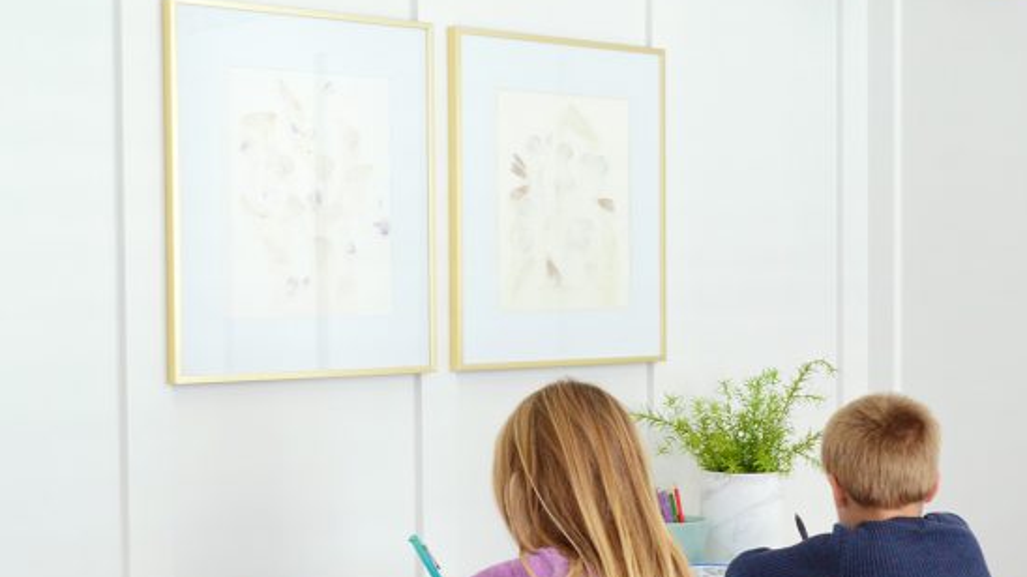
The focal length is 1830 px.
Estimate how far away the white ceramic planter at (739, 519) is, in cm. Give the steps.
Edges: (727, 473), (727, 567)
Physical span ≈ 15.6 cm
Apparent span = 567 - 473 = 94 px
Depth = focal length · physical span / apparent span = 1830 · 15.6 / 94 = 303.7 cm
